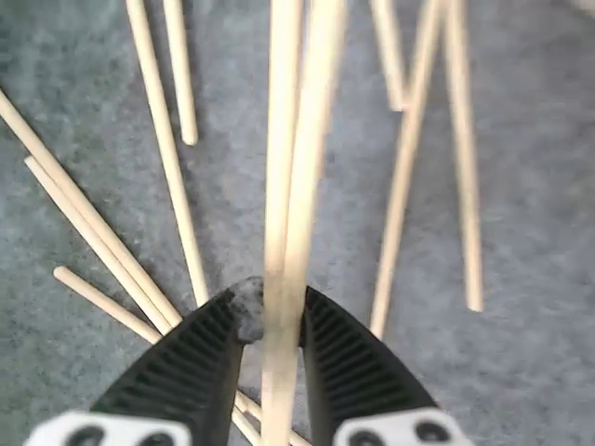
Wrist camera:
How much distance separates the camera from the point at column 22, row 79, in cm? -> ~15.9 cm.
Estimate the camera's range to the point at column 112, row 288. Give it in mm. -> ~190 mm.
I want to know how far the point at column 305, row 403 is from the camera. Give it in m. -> ~0.213 m.
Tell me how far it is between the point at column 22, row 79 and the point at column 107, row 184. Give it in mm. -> ~49 mm.
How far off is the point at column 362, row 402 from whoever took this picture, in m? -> ~0.086 m.
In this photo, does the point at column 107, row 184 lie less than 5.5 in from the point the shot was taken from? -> No.
